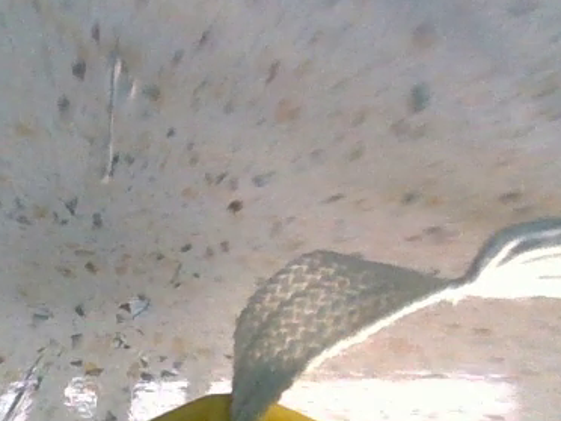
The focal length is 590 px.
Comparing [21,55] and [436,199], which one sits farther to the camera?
[436,199]

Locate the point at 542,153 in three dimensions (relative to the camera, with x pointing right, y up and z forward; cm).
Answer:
(5.4, 1.2, 12.6)

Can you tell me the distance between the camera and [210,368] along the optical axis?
0.399 ft

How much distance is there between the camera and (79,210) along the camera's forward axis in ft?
0.357

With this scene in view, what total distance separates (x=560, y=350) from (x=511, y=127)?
0.176ft

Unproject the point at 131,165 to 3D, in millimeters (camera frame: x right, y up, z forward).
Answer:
(-28, 9, 109)

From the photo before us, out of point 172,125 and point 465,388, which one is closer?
point 172,125

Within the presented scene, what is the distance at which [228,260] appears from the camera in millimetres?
117

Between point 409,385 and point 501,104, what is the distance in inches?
2.48

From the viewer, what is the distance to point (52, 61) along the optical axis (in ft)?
0.334

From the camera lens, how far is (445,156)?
4.79 inches

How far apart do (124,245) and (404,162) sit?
0.058 meters

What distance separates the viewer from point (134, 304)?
0.378 feet

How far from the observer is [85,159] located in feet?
0.351

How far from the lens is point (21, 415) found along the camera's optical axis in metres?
0.116

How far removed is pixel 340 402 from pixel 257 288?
3.3 centimetres

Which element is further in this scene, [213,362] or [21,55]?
[213,362]

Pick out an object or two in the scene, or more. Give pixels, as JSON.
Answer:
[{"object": "flat woven lace", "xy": [312, 307]}]
